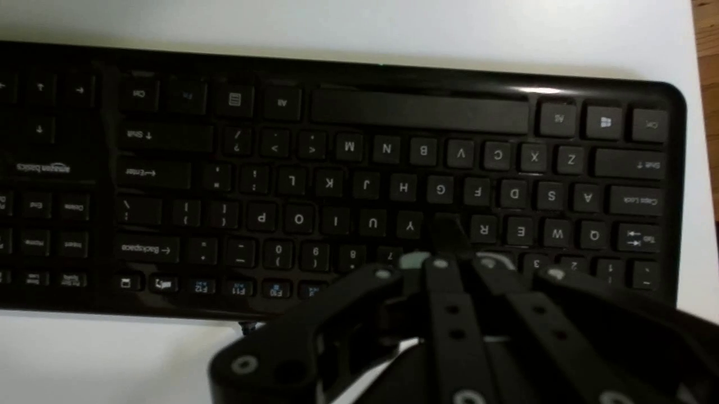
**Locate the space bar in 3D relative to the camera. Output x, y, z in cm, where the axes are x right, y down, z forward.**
(-1.1, -4.8, 20.7)

